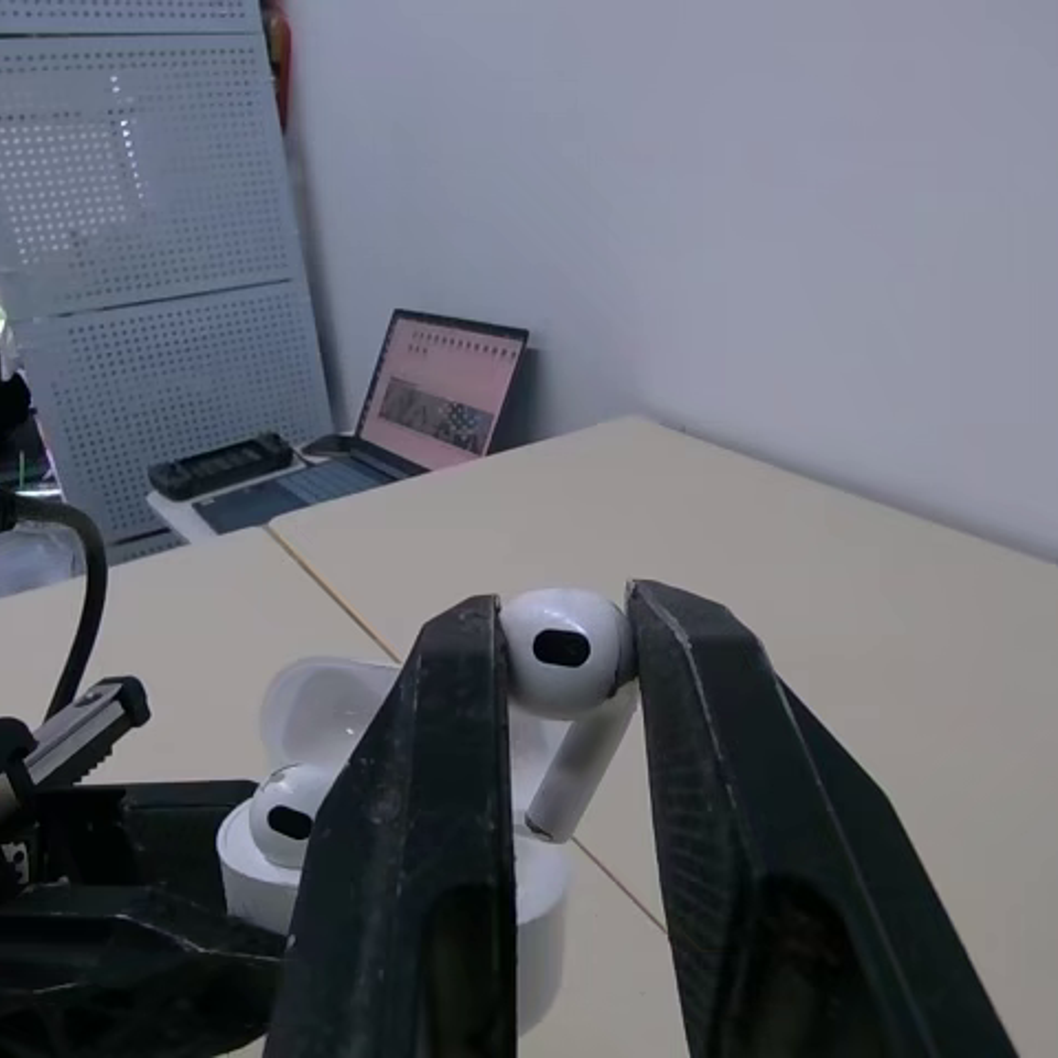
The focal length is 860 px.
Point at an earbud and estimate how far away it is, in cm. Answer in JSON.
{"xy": [287, 803], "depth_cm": 10.9}
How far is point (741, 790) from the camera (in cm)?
6.4
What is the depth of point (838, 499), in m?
0.708
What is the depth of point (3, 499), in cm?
17.3
